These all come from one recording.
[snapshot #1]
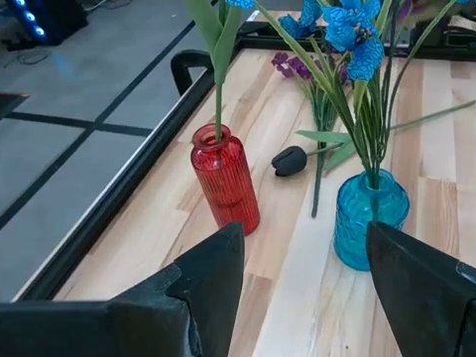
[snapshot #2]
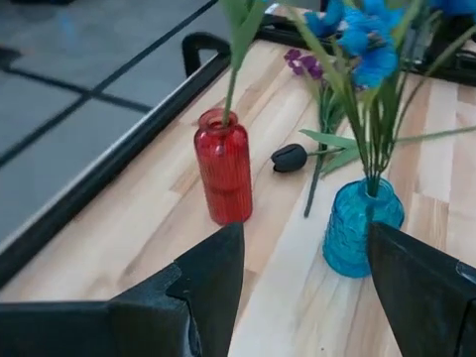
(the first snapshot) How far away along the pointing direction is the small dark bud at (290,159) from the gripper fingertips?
11.7 in
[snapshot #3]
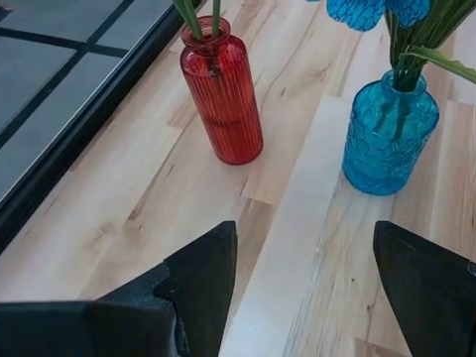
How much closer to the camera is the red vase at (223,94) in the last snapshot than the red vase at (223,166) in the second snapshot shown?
1.9 in
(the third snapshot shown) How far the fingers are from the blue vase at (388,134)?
5.9 in
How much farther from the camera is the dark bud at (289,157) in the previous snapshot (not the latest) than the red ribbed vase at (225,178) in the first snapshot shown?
4.2 in
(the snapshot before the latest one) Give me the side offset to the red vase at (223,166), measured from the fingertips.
2.3 in left
